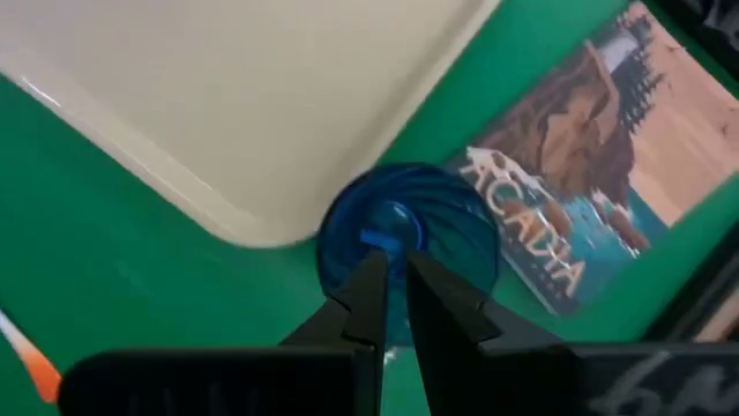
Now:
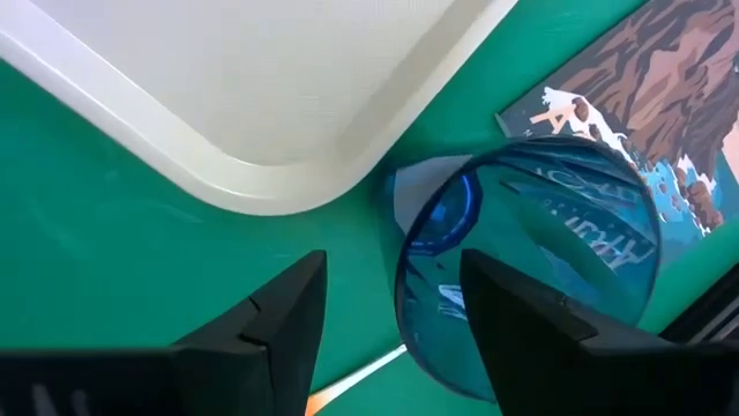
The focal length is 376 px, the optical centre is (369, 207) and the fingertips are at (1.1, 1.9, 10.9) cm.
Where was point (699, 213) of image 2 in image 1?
[623, 236]
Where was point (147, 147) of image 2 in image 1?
[185, 203]
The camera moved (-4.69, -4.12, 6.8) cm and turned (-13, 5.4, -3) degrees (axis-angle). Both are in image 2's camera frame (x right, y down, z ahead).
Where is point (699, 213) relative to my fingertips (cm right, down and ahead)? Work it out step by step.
In image 1: (623, 236)
Lens distortion: small
Without the rotation = (623, 236) rotated by (13, -5.4, 3) degrees = (576, 163)
Disparity in x = 576 - 699 = -123 px
Pixels from centre = 576 - 369 = 207 px
Depth = (focal length * move right - pixels from centre * move ahead) / disparity = (376 * (-4.69) - 207 * 6.8) / (-123) = (-1763.44 - 1407.6) / (-123) = -3171.04 / (-123) = 25.8 cm
Right of the camera ~ 23.0 cm
Down from the camera ~ 0.4 cm
Offset = (right, down, depth) - fingertips = (23.0, 0.4, 25.8) - (1.1, 1.9, 10.9) = (21.9, -1.5, 14.9) cm
Is that point where the fingertips would close? no
